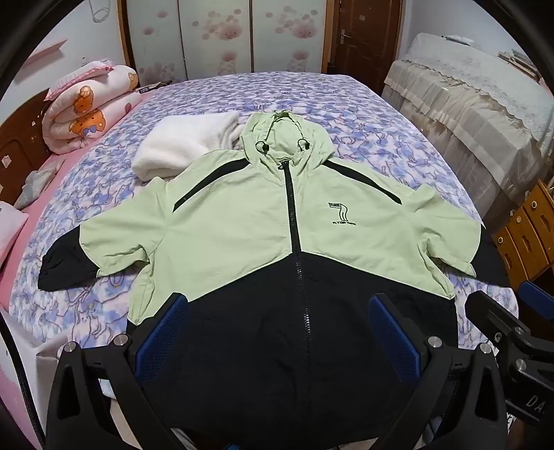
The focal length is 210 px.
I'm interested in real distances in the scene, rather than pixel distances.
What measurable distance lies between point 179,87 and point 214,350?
154.5 cm

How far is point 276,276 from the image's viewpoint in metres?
0.32

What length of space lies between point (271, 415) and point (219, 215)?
34.5 cm

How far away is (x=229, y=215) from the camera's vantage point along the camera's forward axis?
0.39 meters

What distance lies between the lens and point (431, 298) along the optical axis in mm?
277

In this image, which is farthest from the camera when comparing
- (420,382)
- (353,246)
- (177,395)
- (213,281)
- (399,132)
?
(399,132)

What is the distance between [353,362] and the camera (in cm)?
23.8

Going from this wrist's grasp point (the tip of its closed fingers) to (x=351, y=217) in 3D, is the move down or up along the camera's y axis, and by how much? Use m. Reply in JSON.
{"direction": "up", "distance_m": 0.068}

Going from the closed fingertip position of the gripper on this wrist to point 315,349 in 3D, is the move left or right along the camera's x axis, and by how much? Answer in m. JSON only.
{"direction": "right", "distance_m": 0.053}

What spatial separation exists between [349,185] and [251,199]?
0.21 meters

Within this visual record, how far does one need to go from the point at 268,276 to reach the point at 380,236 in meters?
0.22

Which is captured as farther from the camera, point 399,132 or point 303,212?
point 399,132

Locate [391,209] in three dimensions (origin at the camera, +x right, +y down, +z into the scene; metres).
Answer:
(0.240, -0.053, 0.394)

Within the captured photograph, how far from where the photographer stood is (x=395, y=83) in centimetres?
125.0

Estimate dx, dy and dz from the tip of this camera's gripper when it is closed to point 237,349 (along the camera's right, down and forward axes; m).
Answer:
(-0.049, 0.115, 0.119)

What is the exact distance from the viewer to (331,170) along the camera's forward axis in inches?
18.33

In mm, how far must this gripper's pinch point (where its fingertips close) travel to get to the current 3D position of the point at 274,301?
171

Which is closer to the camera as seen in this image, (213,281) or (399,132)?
(213,281)

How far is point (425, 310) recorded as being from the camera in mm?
271

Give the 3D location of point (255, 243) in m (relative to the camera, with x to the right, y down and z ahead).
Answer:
(-0.035, 0.015, 0.361)

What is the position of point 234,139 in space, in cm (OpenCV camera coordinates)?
(-11.2, -26.1, 53.7)

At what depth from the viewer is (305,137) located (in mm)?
518

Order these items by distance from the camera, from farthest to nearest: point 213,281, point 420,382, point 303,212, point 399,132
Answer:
point 399,132, point 303,212, point 213,281, point 420,382

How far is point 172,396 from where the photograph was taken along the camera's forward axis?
0.20 m

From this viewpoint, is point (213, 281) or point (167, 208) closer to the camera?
point (213, 281)

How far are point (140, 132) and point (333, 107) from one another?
0.80 metres

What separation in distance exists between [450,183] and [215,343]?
2.330 ft
